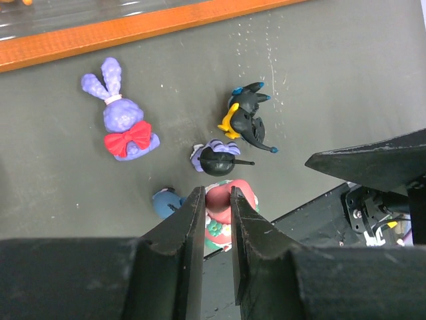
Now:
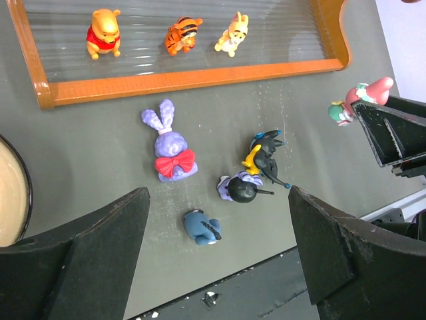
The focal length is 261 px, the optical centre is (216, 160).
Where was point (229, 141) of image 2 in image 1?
[202, 101]
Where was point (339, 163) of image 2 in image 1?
[342, 112]
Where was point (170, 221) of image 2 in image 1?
[135, 204]
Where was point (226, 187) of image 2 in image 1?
[199, 158]
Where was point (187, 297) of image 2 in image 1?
hidden
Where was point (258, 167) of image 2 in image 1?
[237, 131]
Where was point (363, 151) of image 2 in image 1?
[372, 94]
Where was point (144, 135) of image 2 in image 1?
[89, 106]
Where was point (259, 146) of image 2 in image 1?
[237, 104]
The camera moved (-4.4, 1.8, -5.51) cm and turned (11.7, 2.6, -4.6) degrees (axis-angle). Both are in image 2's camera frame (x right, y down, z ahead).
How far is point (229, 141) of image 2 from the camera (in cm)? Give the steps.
In image 1: (202, 101)
Lens distortion: small
Without the rotation = (202, 101) rotated by (-11.7, -2.6, 4.6) degrees = (193, 154)
Shift in x = 193 - 229 = -36 px
Pixels from centre = 193 - 216 = -23 px
Depth = (focal length · move right - pixels from centre · move ahead) / shift = (261 · (-4.4) - (-23) · (-5.51)) / (-36) = (-1148.4 - 126.73) / (-36) = -1275.13 / (-36) = 35.4 cm
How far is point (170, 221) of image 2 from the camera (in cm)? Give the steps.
In image 1: (135, 204)
Lens distortion: small
Without the rotation = (135, 204) rotated by (-11.7, -2.6, 4.6) degrees = (111, 255)
Shift in x = 111 - 170 = -59 px
Pixels from centre = 111 - 216 = -105 px
Depth = (focal length · move right - pixels from centre · move ahead) / shift = (261 · (-4.4) - (-105) · (-5.51)) / (-59) = (-1148.4 - 578.55) / (-59) = -1726.95 / (-59) = 29.3 cm
